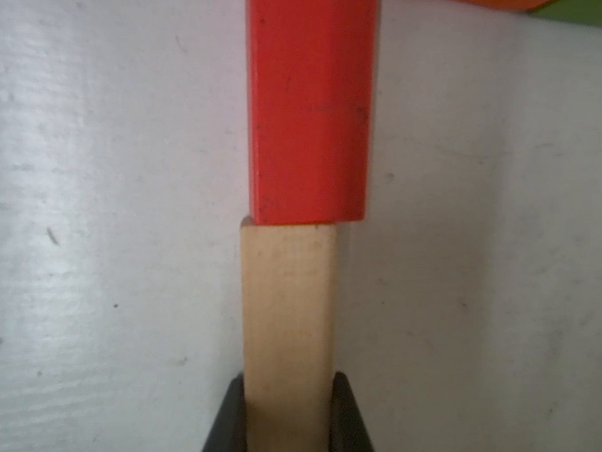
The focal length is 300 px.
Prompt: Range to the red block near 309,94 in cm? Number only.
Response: 6.7

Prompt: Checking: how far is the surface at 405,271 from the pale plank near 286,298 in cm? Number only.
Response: 5.1

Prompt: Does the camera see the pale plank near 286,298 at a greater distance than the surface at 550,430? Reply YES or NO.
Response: NO

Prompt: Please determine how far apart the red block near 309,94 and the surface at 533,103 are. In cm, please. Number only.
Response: 8.6

